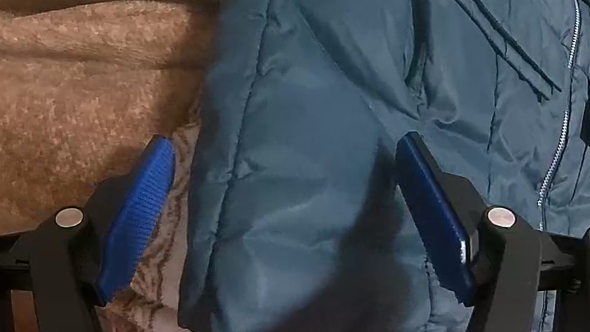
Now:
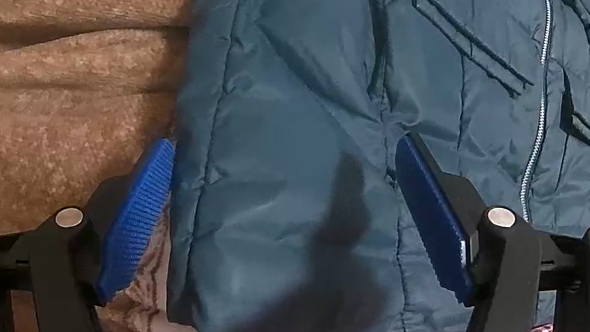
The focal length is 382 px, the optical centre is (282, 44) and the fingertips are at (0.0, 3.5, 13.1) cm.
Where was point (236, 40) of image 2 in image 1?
[272, 18]
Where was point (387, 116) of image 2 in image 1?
[424, 113]
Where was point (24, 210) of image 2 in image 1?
[25, 187]
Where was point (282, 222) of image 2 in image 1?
[317, 226]
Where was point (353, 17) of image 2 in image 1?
[396, 3]
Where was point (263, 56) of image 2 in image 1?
[301, 38]
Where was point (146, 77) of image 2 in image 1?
[166, 52]
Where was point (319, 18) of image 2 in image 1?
[361, 0]
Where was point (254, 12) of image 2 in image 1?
out of view
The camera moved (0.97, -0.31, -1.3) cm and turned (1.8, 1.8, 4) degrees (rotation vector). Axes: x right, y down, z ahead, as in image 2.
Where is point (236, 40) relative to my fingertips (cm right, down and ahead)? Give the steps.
Same point in image 1: (272, 18)
Lens distortion: small
With the camera's turn undone = (272, 18) rotated by (-1.8, -1.8, -4) degrees = (259, 31)
Disparity in x = 259 - 236 = 23 px
Pixels from centre = 259 - 282 = -23 px
Depth = (focal length * move right - pixels from centre * move ahead) / disparity = (382 * 0.97 - (-23) * (-1.3)) / 23 = (370.54 - 29.9) / 23 = 340.64 / 23 = 14.8 cm
Right of the camera = (x - centre x) * depth / focal length = (236 - 282) * 14.8 / 382 = -1.8 cm
Down from the camera = (y - centre y) * depth / focal length = (40 - 44) * 14.8 / 382 = -0.2 cm
Offset = (right, down, depth) - fingertips = (-1.8, -0.2, 14.8) - (0.0, 3.5, 13.1) = (-1.8, -3.7, 1.7) cm
Between the fingers? no
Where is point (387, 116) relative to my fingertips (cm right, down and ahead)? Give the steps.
Same point in image 1: (424, 113)
Lens distortion: too large to triangulate
Estimated depth: about 16.4 cm
Right of the camera: about 4.7 cm
Down from the camera: about 3.2 cm
Offset = (right, down, depth) - fingertips = (4.7, 3.2, 16.4) - (0.0, 3.5, 13.1) = (4.7, -0.3, 3.3) cm
Between the fingers? no
